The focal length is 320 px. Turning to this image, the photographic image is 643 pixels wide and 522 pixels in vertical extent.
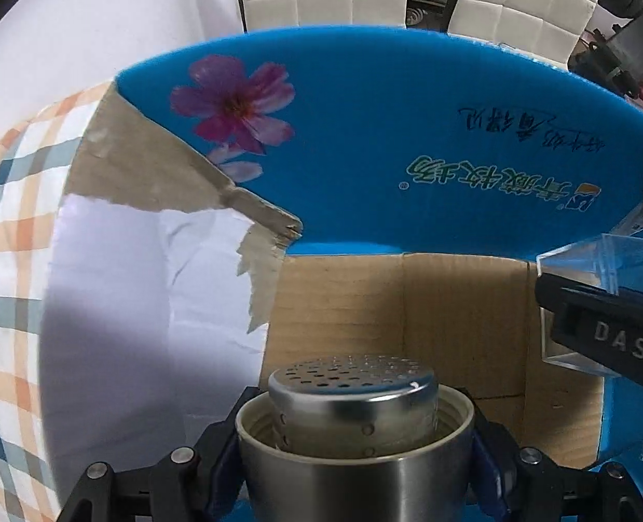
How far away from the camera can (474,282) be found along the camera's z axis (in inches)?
6.43

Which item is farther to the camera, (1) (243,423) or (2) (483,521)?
(2) (483,521)

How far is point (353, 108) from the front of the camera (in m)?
0.11

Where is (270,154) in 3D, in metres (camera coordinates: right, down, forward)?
(-0.021, -0.044, 0.125)

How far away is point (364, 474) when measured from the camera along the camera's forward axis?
55 mm

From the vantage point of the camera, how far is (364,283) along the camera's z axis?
0.547 feet

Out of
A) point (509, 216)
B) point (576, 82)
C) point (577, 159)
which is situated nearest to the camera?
point (576, 82)

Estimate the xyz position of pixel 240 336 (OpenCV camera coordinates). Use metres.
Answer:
(-0.041, 0.037, 0.153)

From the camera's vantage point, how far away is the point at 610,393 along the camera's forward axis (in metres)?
0.13

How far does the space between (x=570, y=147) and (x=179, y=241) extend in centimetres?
17.4

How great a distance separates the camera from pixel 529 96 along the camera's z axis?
0.290 feet

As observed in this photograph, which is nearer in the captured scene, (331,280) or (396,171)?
(396,171)

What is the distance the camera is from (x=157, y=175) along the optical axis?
114 millimetres

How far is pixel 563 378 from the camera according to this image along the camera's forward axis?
0.470 ft

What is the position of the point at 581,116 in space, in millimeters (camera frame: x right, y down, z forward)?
(100, -64, 87)

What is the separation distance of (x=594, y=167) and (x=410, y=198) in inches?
3.69

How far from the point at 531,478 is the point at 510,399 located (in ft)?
0.38

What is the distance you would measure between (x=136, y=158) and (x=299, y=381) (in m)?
0.10

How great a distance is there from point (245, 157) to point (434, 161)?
7.8 cm

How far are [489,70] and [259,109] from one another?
0.08 meters

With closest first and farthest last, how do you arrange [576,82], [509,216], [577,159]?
[576,82] < [577,159] < [509,216]

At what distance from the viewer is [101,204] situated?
93 mm

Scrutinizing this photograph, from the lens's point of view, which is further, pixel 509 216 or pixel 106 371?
pixel 509 216
